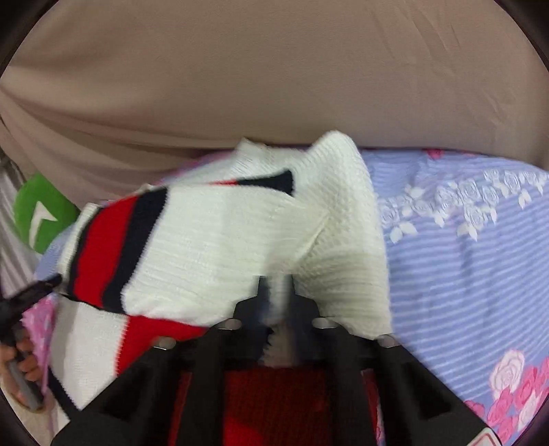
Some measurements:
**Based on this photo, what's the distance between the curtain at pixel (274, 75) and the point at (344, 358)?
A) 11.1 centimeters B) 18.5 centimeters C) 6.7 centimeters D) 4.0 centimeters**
B

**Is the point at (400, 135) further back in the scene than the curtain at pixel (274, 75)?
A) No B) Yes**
B

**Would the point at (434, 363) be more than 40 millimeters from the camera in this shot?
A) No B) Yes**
B

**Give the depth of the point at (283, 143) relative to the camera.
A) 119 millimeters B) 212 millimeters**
B

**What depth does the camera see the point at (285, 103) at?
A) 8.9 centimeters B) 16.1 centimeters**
B

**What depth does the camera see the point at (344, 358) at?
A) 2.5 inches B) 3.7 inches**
A

